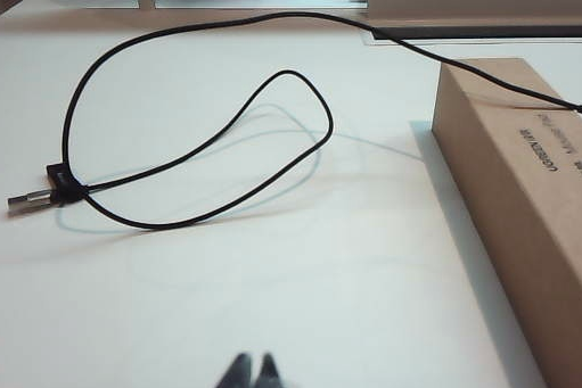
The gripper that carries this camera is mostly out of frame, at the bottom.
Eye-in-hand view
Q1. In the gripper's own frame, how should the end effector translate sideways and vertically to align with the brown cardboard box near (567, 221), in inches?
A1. Right: 5.2 in, then down: 2.5 in.

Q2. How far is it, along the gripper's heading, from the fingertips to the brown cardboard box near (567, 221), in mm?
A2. 139 mm.

